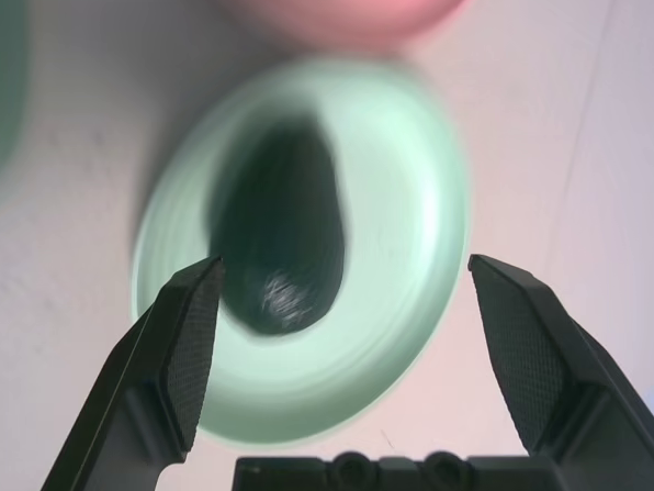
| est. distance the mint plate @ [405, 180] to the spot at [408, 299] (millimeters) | 76 |
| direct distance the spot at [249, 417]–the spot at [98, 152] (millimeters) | 147 |
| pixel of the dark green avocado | [278, 233] |
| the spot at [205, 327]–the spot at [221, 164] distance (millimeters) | 98 |
